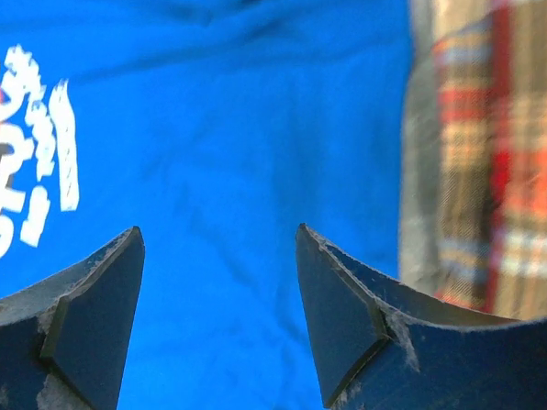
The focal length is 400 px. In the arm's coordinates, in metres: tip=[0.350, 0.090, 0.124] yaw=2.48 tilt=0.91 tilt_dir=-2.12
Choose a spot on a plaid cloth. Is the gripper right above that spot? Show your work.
Plaid cloth: at (523, 49)
Going straight down, the gripper lands at: (246, 218)
Offset right in the picture ~ 0.132 m
Offset up in the picture ~ 0.081 m
Picture right, in the arm's axes = (cos(yaw), sin(yaw)) = (cos(2.48), sin(2.48)) = (-0.789, 0.614)
Picture up, in the arm's axes = (-sin(yaw), cos(yaw)) = (-0.614, -0.789)
Move = offset right * picture right + offset up * picture up = 0.132 * (-0.789, 0.614) + 0.081 * (-0.614, -0.789) = (-0.154, 0.017) m
Target = tip + move = (0.350, 0.090) + (-0.154, 0.017) = (0.196, 0.107) m
Distance to move = sqrt((-0.154)**2 + 0.017**2) = 0.155 m
Lined up (within 0.02 m)? 0.155 >= 0.02, so no
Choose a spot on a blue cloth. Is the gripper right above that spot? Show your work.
Blue cloth: at (237, 86)
Going straight down, the gripper lands at: (246, 218)
Offset right in the picture ~ -0.006 m
Offset up in the picture ~ 0.087 m
Picture right, in the arm's axes = (cos(yaw), sin(yaw)) = (cos(2.48), sin(2.48)) = (-0.789, 0.614)
Picture up, in the arm's axes = (-sin(yaw), cos(yaw)) = (-0.614, -0.789)
Move = offset right * picture right + offset up * picture up = -0.006 * (-0.789, 0.614) + 0.087 * (-0.614, -0.789) = (-0.049, -0.072) m
Target = tip + move = (0.350, 0.090) + (-0.049, -0.072) = (0.301, 0.018) m
Distance to move = sqrt((-0.049)**2 + (-0.072)**2) = 0.087 m
Lined up (within 0.02 m)? 0.087 >= 0.02, so no
